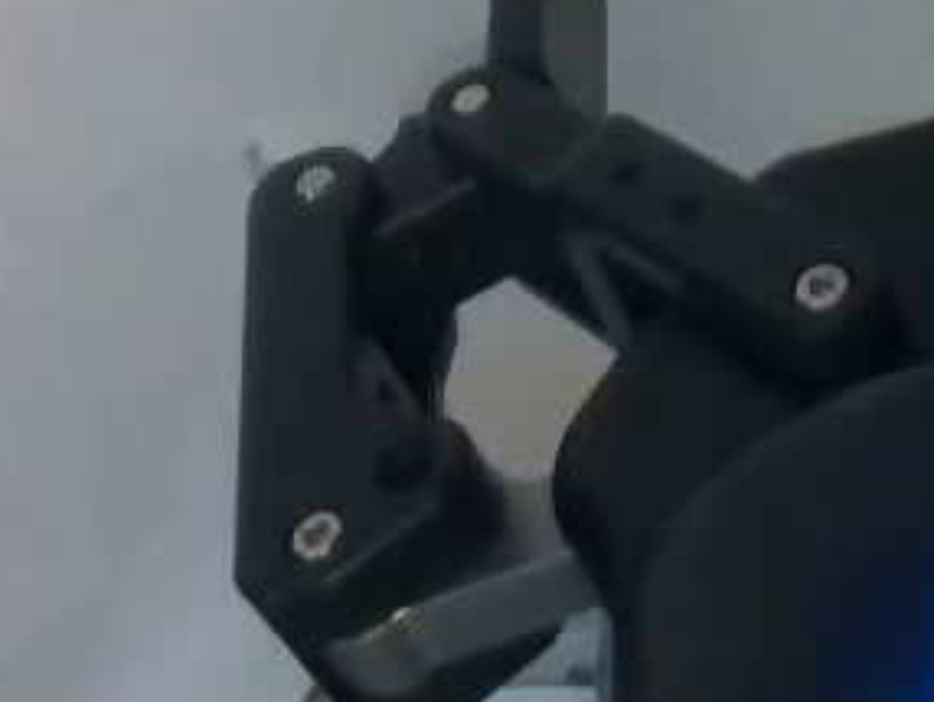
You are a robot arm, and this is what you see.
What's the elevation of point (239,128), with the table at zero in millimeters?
0 mm
